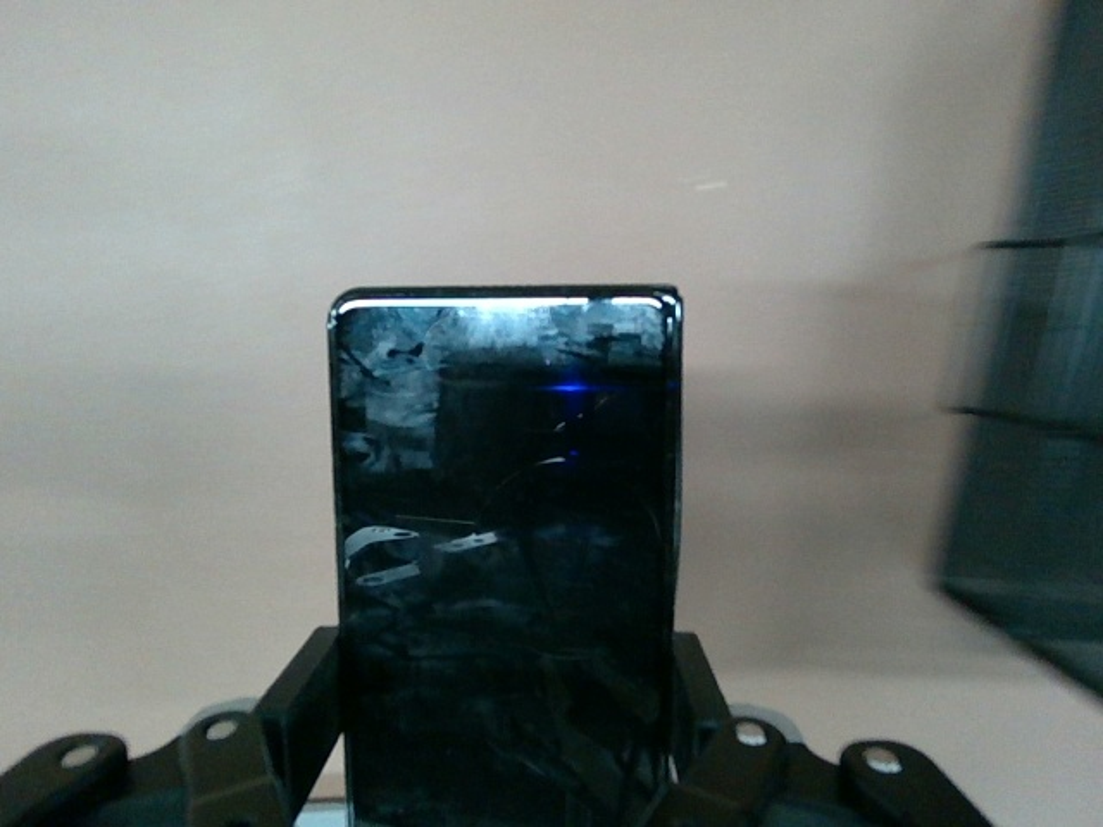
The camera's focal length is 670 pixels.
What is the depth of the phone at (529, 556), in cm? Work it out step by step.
Actual size ≈ 6.9 cm
Edge pixels: (338, 556), (676, 556)
Size in the image = 676 - 338 = 338 px
Depth = focal length * actual size / size in the image = 670 * 6.9 / 338 = 13.7 cm
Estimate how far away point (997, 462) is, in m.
0.331
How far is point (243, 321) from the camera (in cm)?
32.2
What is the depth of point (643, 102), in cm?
32.1
